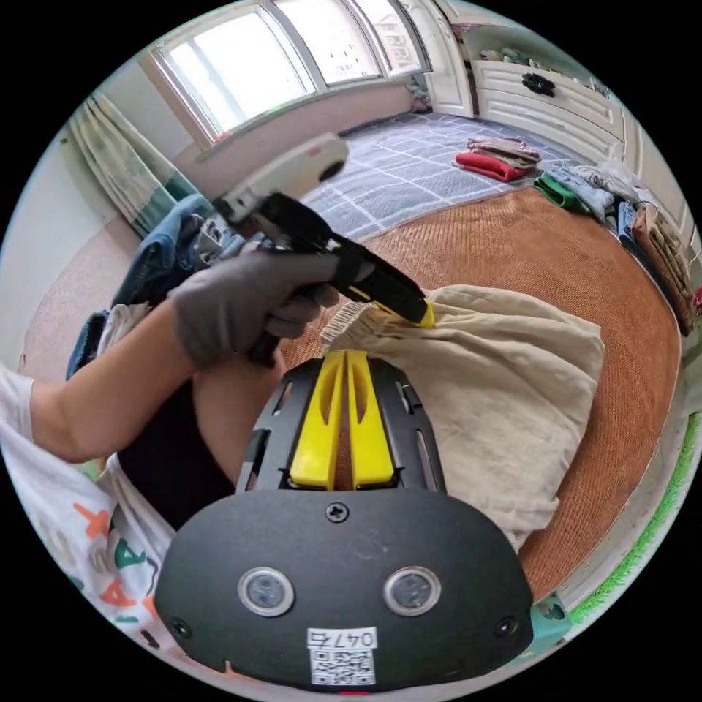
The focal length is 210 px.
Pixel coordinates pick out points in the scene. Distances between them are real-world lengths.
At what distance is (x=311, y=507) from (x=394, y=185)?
0.694 m

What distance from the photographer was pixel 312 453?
66 mm

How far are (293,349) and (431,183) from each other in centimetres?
59.1

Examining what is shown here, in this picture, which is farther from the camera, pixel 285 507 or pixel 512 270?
pixel 512 270

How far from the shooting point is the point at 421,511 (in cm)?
4.3

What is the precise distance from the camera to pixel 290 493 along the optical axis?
48 millimetres

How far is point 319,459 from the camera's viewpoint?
2.52 inches

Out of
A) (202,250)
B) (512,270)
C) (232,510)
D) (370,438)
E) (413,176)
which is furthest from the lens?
(413,176)

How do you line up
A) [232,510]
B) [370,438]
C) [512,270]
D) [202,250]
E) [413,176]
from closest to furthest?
[232,510] < [370,438] < [512,270] < [202,250] < [413,176]

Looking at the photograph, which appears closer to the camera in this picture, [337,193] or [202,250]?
[202,250]

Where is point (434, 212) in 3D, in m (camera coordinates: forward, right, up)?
(0.367, 0.186, 0.316)

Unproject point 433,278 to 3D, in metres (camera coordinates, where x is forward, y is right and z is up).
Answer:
(0.295, 0.131, 0.121)

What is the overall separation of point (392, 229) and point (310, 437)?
16.80 inches

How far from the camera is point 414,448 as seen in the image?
6.7 centimetres

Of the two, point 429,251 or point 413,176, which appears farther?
point 413,176

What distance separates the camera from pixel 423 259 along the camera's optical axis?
31.7 cm

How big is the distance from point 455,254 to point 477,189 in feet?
1.049

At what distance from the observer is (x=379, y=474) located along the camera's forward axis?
0.197 ft

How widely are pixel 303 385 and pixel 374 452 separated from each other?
0.146 ft

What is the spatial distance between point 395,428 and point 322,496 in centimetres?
3.7

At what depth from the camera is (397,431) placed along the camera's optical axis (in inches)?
2.90

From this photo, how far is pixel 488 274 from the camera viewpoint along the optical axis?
0.270 metres

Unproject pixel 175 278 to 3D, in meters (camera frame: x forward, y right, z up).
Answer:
(0.300, -0.345, 0.152)
